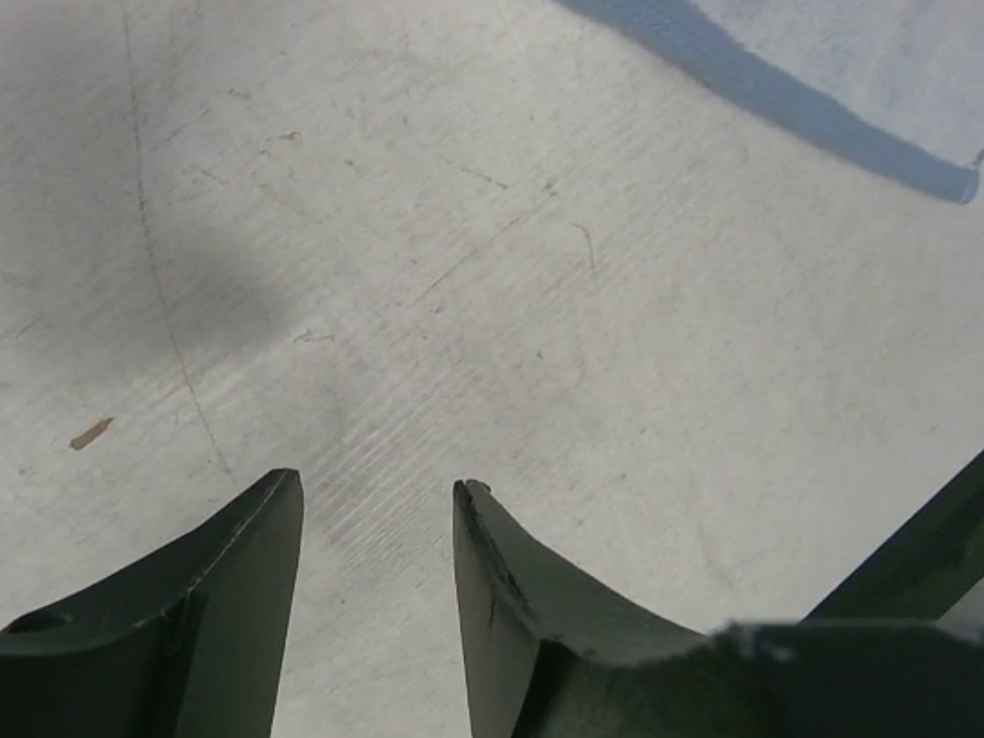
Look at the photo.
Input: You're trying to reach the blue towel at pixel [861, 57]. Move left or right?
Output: right
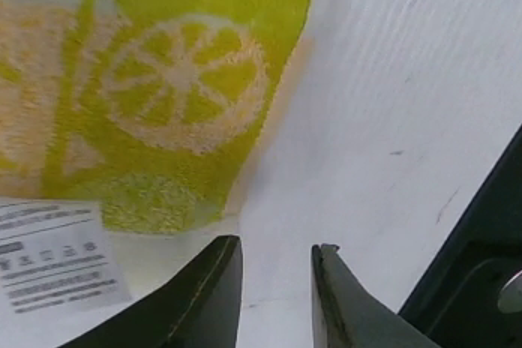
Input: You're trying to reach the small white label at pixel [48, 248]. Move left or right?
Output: left
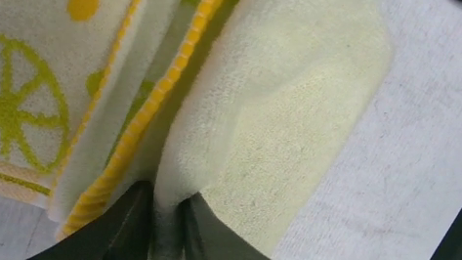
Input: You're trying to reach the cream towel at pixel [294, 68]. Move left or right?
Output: right
